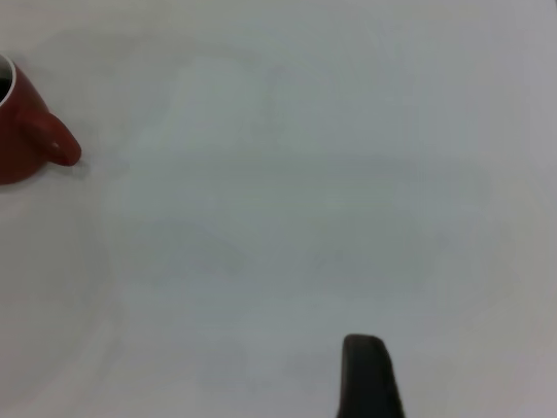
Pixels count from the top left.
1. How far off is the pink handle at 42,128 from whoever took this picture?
19.9 inches.
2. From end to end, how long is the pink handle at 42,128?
2.3 inches.
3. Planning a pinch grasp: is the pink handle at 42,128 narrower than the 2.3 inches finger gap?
Yes.
